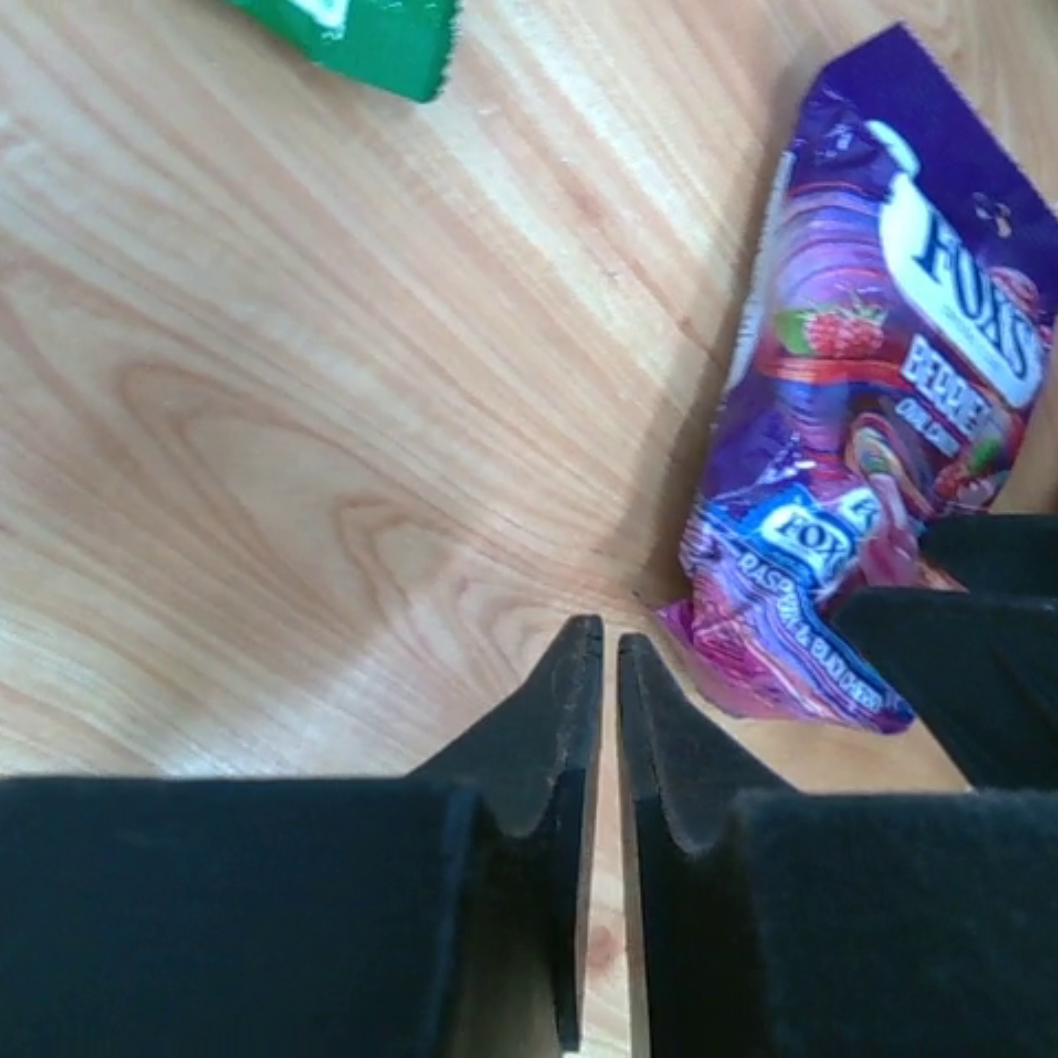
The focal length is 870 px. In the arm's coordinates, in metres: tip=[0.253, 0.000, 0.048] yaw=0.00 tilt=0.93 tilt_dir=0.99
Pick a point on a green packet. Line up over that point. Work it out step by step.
Green packet: at (392, 43)
Spot straight below the gripper: (486, 597)
Offset right in the picture ≈ -0.028 m
Offset up in the picture ≈ 0.099 m
Picture right, in the arm's axes = (cos(yaw), sin(yaw)) = (cos(0.00), sin(0.00)) = (1.000, 0.000)
Picture up, in the arm's axes = (-sin(yaw), cos(yaw)) = (0.000, 1.000)
Move = offset right × picture right + offset up × picture up = -0.028 × (1.000, 0.000) + 0.099 × (0.000, 1.000) = (-0.028, 0.099) m
New position = tip + move = (0.253, 0.000) + (-0.028, 0.099) = (0.225, 0.099) m
Length of the move = √((-0.028)² + 0.099²) = 0.103 m
Lined up before the move (within 0.02 m)? 0.103 ≥ 0.02, so no
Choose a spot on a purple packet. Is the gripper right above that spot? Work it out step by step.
Purple packet: at (917, 272)
Spot straight below the gripper: (486, 597)
Offset right in the picture ≈ 0.097 m
Offset up in the picture ≈ 0.075 m
Picture right, in the arm's axes = (cos(yaw), sin(yaw)) = (cos(0.00), sin(0.00)) = (1.000, 0.000)
Picture up, in the arm's axes = (-sin(yaw), cos(yaw)) = (0.000, 1.000)
Move = offset right × picture right + offset up × picture up = 0.097 × (1.000, 0.000) + 0.075 × (0.000, 1.000) = (0.097, 0.075) m
New position = tip + move = (0.253, 0.000) + (0.097, 0.075) = (0.350, 0.075) m
Length of the move = √(0.097² + 0.075²) = 0.123 m
Lined up (within 0.02 m)? 0.123 ≥ 0.02, so no
